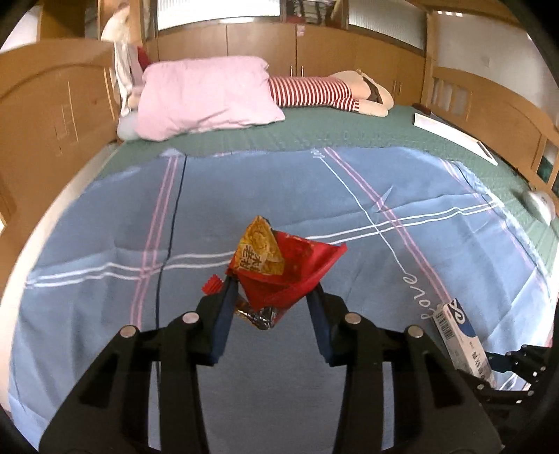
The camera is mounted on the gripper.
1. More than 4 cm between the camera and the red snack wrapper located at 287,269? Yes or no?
yes
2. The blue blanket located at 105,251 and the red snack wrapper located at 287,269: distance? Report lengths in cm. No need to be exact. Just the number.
28
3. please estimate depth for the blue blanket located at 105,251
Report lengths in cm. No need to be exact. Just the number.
24
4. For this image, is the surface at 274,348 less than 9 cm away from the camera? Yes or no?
no
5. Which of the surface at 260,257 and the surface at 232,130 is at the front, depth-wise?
surface at 260,257
